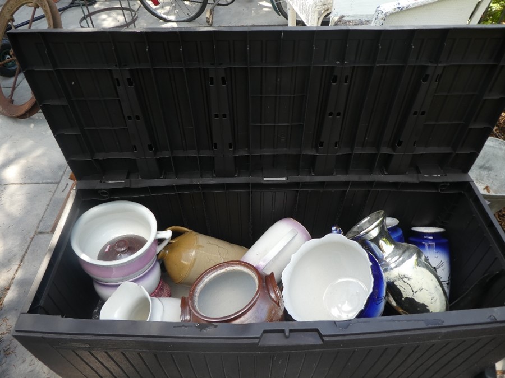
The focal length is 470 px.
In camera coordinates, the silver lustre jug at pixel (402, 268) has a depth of 44.8 in.
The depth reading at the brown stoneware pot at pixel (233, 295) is 44.1 in.
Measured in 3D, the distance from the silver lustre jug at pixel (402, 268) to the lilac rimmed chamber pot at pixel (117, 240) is 27.9 in.
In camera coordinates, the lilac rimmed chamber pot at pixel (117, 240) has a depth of 47.2 in.
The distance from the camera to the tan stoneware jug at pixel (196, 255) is 49.4 in.
